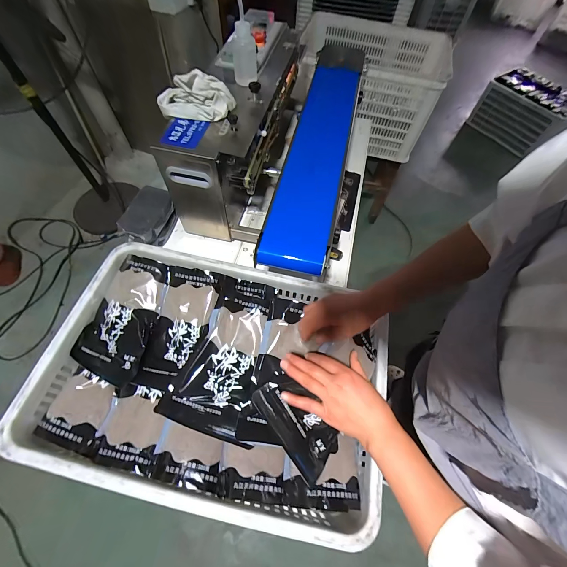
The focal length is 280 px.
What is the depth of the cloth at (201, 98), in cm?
56.9
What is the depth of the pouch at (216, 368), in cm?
49.4
